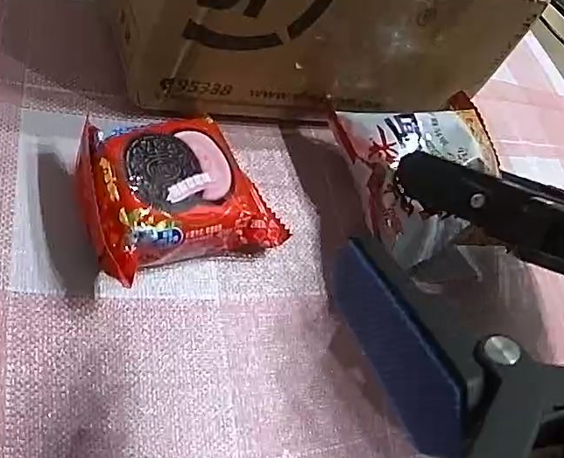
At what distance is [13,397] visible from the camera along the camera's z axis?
170mm

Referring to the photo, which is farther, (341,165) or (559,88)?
(559,88)

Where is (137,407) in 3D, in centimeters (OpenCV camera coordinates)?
(-4.9, 7.0, 19.3)

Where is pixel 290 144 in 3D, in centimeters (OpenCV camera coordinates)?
(0.5, -4.6, 30.1)

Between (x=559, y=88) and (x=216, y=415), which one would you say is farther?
(x=559, y=88)

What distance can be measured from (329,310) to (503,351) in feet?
0.565

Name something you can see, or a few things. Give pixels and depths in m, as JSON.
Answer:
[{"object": "half-filled SF carton", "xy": [299, 18], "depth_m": 0.229}]

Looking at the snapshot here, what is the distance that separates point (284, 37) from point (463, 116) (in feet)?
0.397

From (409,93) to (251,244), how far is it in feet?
0.452

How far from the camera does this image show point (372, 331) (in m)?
0.109

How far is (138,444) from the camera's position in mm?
186

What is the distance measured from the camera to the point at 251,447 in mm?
208

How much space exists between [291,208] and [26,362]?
150 mm

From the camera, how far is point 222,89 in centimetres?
25.8

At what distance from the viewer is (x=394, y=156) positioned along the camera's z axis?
0.884ft

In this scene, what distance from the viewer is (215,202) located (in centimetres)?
22.0

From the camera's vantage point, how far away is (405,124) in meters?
0.279

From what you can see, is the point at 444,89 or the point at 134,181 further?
the point at 444,89
